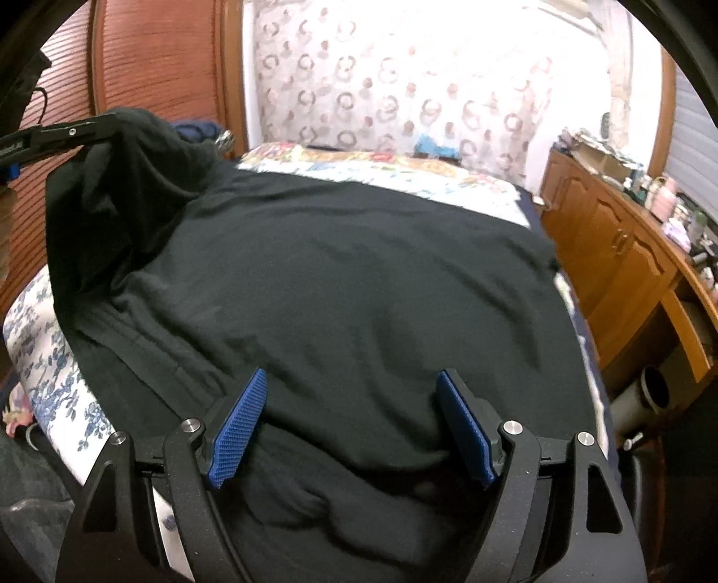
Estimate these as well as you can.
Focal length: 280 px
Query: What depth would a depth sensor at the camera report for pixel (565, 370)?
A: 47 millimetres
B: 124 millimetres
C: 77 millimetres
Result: B
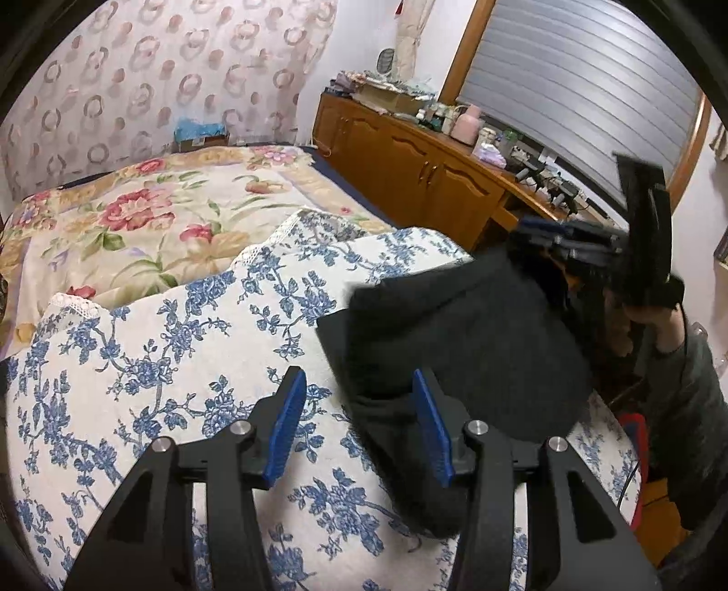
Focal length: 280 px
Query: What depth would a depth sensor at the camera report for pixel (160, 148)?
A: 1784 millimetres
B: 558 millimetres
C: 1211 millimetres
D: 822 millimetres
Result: C
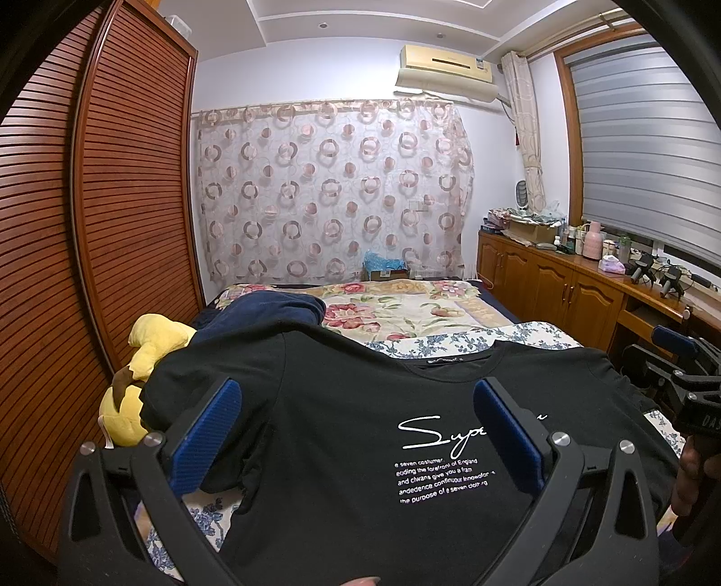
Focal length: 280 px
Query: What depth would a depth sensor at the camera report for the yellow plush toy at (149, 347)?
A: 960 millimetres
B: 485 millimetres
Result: B
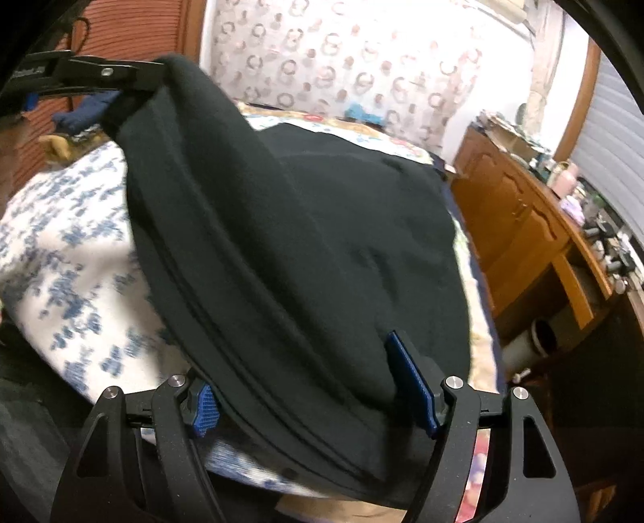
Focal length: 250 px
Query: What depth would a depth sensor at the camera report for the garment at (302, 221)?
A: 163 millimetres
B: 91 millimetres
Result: B
